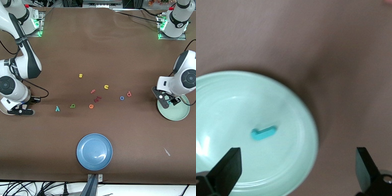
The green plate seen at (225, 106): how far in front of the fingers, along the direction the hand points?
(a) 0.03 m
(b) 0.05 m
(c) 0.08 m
c
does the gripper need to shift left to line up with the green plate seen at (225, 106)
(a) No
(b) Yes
b
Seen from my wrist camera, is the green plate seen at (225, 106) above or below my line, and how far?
0.02 m up
